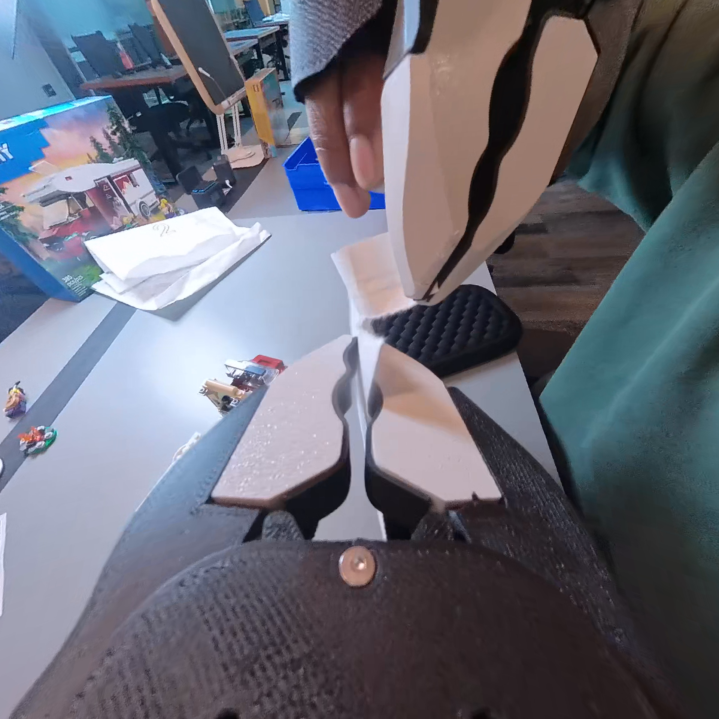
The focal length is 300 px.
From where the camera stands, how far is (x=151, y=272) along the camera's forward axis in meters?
0.496

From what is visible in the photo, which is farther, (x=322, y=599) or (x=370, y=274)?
(x=370, y=274)

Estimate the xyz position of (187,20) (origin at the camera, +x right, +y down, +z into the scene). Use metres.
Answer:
(-0.446, -0.880, 0.784)

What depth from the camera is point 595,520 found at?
0.240 metres

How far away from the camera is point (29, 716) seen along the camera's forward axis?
3.8cm

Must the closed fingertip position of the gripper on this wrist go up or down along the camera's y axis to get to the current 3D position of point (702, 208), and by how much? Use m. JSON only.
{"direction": "up", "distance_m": 0.092}

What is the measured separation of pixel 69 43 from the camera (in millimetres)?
3713

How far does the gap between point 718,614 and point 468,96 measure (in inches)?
11.01

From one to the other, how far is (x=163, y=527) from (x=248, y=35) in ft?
19.705

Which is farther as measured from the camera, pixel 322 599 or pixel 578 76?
pixel 578 76

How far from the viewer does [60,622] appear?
9.45 inches

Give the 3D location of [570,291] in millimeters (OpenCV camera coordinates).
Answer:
(1046, -338, 1498)

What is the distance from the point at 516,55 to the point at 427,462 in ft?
0.372

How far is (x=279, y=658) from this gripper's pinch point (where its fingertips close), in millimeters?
115

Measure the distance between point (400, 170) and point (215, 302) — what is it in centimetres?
47.6

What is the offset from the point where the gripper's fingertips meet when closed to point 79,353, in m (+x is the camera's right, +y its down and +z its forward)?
(-0.406, 0.000, 0.294)

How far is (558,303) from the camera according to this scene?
145.9 cm

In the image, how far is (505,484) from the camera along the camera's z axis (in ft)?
0.221

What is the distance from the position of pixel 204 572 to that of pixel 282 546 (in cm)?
1.2

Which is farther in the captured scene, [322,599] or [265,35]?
[265,35]

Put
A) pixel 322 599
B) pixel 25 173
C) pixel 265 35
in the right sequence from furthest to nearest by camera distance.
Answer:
1. pixel 265 35
2. pixel 25 173
3. pixel 322 599

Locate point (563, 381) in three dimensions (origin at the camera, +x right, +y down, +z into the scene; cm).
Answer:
(20.3, 2.1, 30.1)

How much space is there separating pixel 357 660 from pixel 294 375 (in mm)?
73

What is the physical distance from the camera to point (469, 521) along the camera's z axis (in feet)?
0.197

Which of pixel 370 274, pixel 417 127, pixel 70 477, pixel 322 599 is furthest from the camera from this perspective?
pixel 70 477

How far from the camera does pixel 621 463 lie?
22.7 cm

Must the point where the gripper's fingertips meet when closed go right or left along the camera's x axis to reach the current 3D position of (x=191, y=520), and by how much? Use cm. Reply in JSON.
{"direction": "left", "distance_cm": 3.3}
